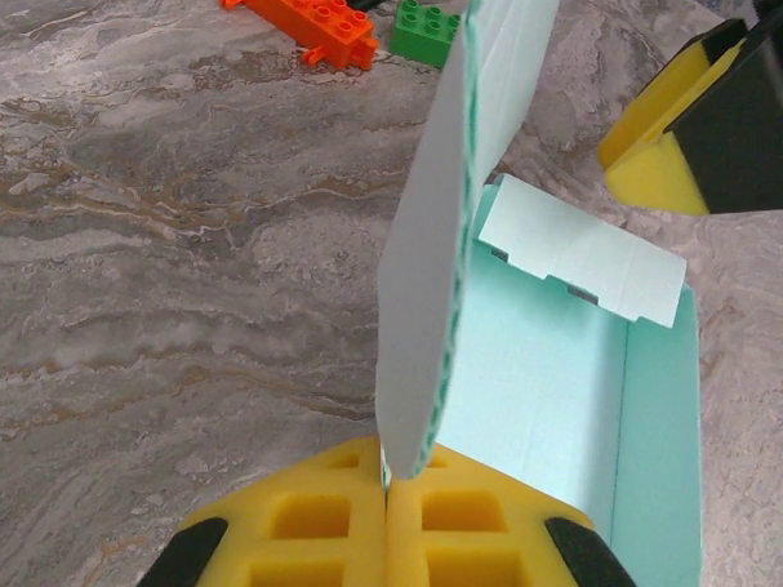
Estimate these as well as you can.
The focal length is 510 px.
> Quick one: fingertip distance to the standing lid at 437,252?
about 5.1 centimeters
